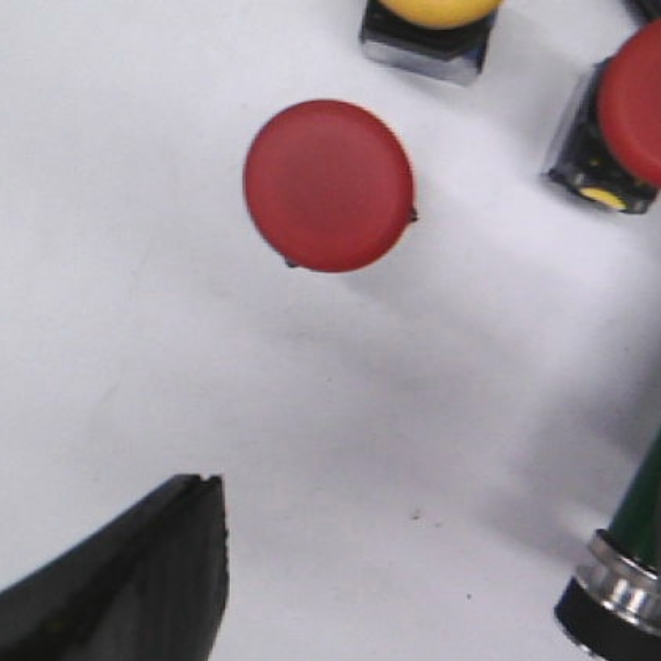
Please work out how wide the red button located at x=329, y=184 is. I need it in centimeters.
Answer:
approx. 3.8 cm
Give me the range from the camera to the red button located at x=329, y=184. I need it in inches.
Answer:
approx. 6.9 in
